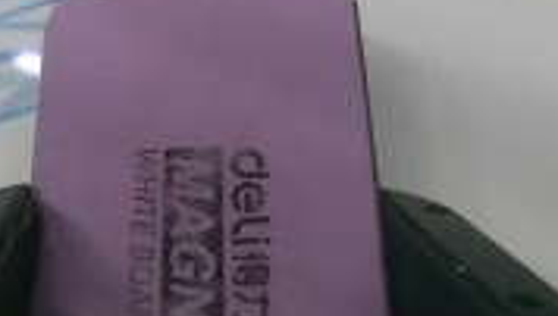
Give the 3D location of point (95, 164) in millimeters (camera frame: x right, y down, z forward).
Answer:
(-24, 1, 89)

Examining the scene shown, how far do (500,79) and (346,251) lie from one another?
0.070m

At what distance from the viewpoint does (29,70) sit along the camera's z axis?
13.9 cm

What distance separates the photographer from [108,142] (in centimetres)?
9.0

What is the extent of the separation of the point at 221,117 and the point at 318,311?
0.092 ft

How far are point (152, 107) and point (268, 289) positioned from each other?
2.9 cm

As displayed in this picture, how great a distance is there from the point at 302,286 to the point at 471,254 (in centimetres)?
1.9

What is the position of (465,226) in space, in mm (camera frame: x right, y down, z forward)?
(21, 8, 87)

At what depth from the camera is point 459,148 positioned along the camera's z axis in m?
0.134

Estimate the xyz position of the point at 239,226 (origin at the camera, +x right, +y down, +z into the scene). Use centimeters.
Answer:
(-0.5, 0.9, 8.5)

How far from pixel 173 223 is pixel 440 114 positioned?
69mm

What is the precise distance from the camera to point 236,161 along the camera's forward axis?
0.088 metres

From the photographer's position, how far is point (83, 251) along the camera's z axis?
0.084 m

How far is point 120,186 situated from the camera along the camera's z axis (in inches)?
3.43

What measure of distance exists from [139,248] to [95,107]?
22 mm

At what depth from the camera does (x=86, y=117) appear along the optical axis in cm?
9.2

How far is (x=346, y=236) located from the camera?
0.278 ft

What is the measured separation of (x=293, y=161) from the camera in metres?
0.088
